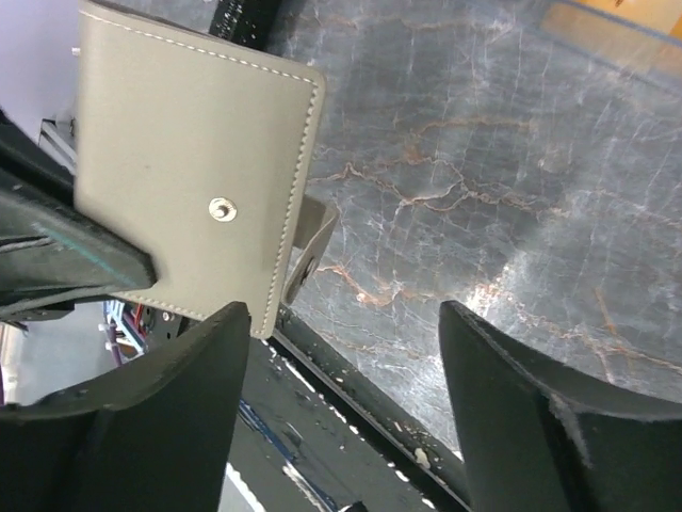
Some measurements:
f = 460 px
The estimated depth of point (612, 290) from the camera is 203 mm.
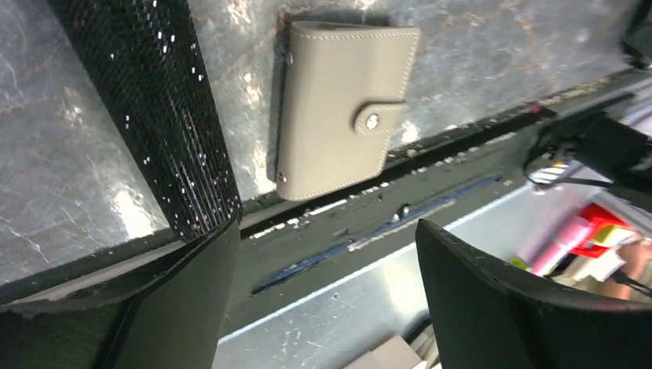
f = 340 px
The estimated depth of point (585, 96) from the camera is 407 mm.
